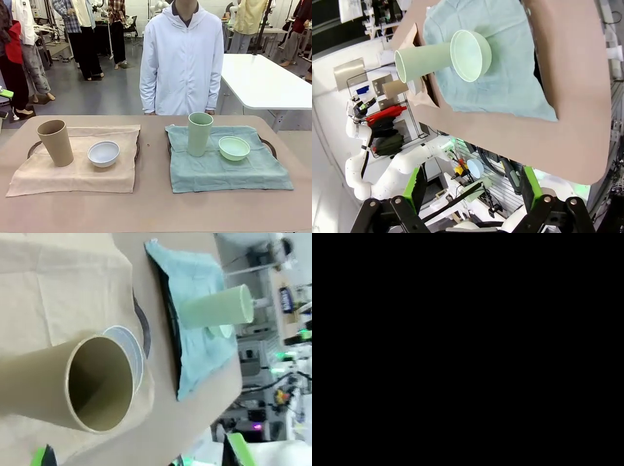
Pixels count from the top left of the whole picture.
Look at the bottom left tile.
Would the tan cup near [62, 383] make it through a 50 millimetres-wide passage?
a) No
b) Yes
a) No
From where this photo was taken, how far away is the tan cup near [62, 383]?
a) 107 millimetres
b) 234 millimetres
b) 234 millimetres
